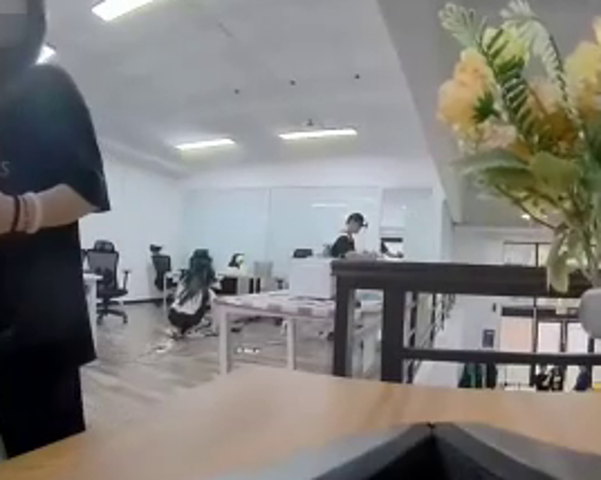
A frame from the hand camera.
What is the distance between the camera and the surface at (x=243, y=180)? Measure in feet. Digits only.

19.5

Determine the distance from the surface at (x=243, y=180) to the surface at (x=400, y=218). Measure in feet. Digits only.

9.1

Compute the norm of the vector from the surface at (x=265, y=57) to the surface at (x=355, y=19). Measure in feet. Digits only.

4.3

